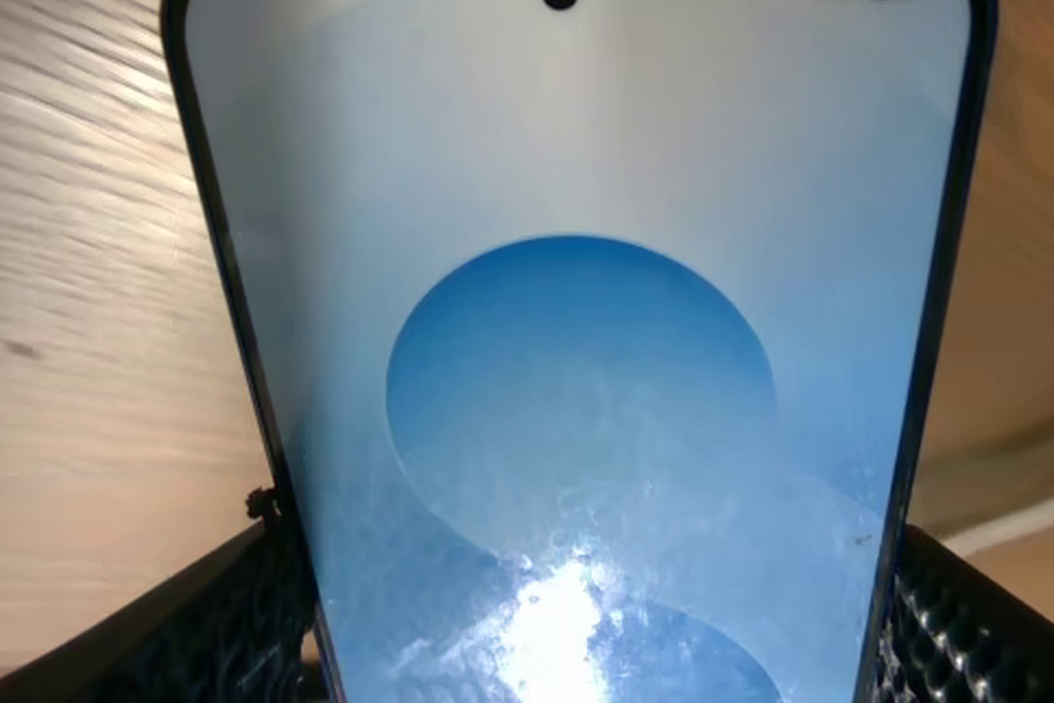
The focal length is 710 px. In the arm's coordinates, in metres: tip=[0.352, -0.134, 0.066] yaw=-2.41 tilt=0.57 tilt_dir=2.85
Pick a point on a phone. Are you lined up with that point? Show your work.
Phone: at (583, 147)
Where the gripper would land: (589, 562)
Error right in the image ≈ 0.007 m
Error up in the image ≈ 0.051 m
Image right, in the arm's axes = (cos(yaw), sin(yaw)) = (cos(-2.41), sin(-2.41)) = (-0.744, -0.668)
Image up, in the arm's axes = (-sin(yaw), cos(yaw)) = (0.668, -0.744)
Move = error right × image right + error up × image up = 0.007 × (-0.744, -0.668) + 0.051 × (0.668, -0.744) = (0.029, -0.043) m
Target = tip + move = (0.352, -0.134) + (0.029, -0.043) = (0.381, -0.177) m
Length of the move = √(0.029² + (-0.043)²) = 0.052 m
Lined up (within 0.02 m)? 0.052 ≥ 0.02, so no
